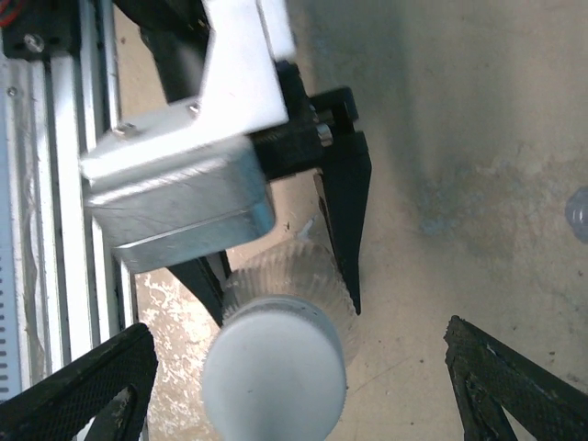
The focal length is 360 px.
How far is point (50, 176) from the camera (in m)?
0.328
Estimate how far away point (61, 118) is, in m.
0.328
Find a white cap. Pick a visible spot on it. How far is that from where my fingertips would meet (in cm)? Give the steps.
Where the fingertips would meet: pixel (299, 341), depth ≈ 9.6 cm
White cap: pixel (274, 381), depth ≈ 9.2 cm
Ahead = object depth − fingertip depth = 9.2 − 9.6 = -0.4 cm
Right of the fingertips ≈ -0.7 cm
Down from the fingertips ≈ 0.9 cm
Distance = √(ahead² + right² + down²) = √((-0.4)² + (-0.7)² + 0.9²) = 1.2 cm
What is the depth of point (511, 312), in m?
0.281
